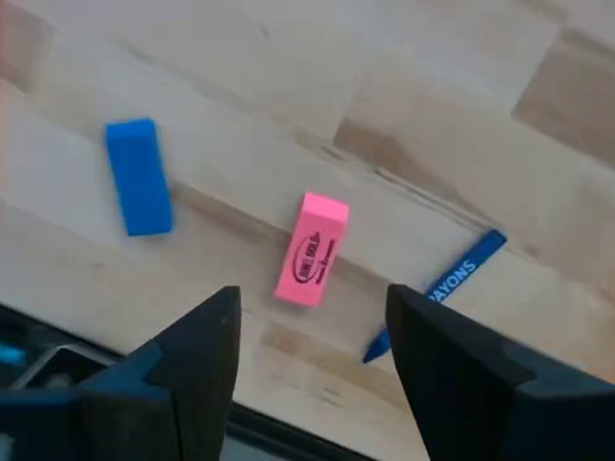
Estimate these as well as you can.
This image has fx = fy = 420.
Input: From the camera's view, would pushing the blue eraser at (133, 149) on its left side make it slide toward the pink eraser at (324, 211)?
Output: Yes
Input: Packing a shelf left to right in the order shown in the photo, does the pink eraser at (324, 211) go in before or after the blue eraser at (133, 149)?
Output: After
